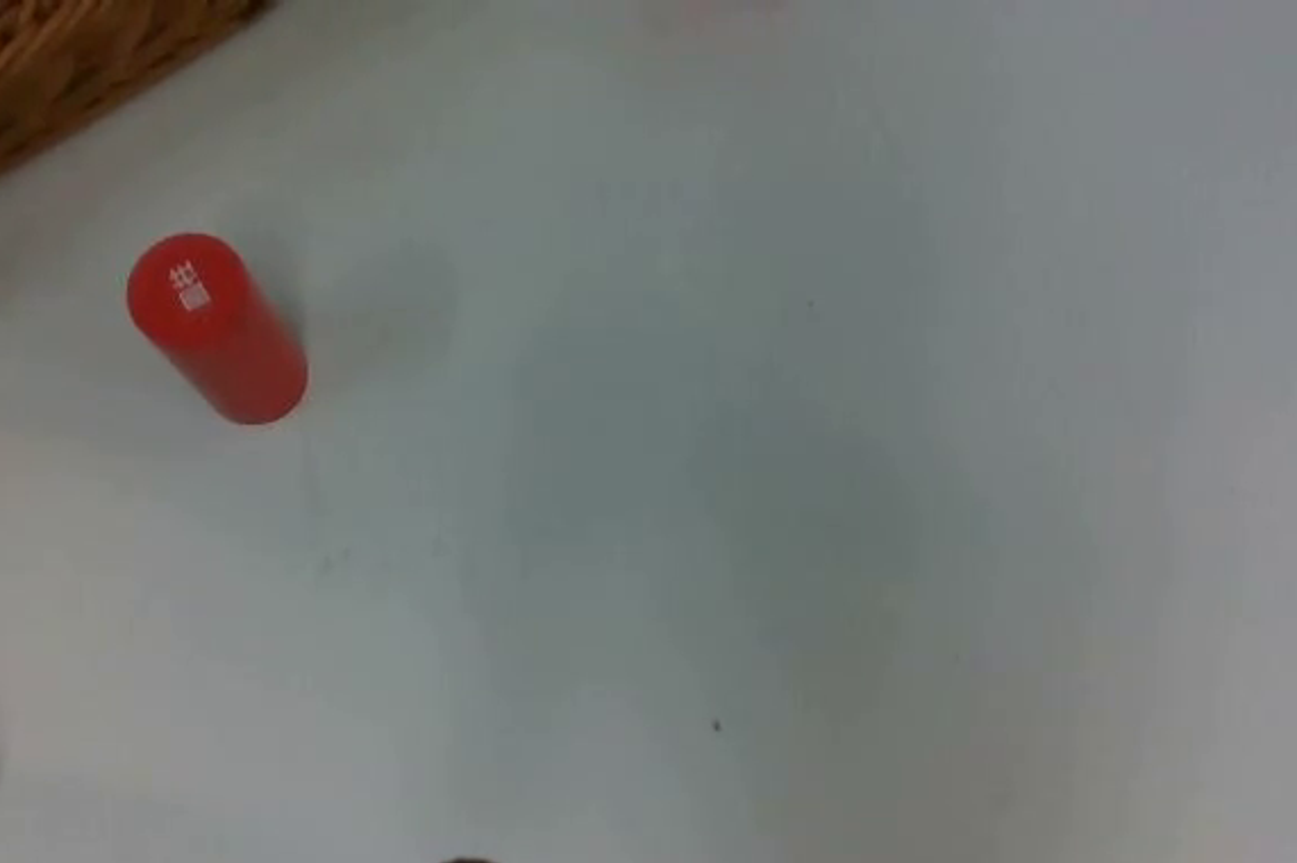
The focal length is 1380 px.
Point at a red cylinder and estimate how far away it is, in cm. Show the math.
Pixel: (198, 307)
Endpoints: (178, 369), (260, 291)
Size in pixels = √((260 − 178)² + (369 − 291)²) = 113 px
Physical size ≈ 2.8 cm
Distance from the camera = focal length × physical size / size in pixels = 1380 × 2.8 / 113 = 34.2 cm
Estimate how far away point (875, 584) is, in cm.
36.7
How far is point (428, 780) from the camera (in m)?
0.360
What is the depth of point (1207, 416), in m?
0.375
